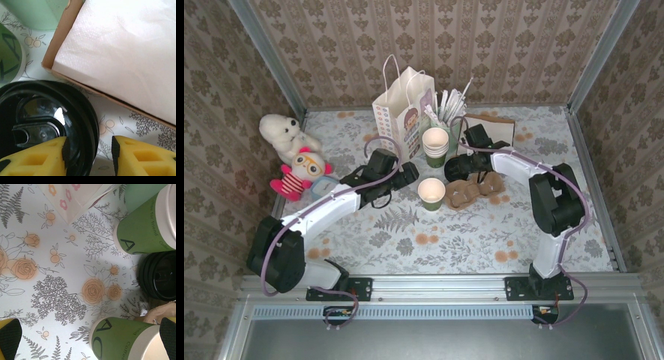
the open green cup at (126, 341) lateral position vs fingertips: 0.038 m to the right.
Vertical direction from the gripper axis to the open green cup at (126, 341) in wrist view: Down.
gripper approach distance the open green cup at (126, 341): 0.029 m.
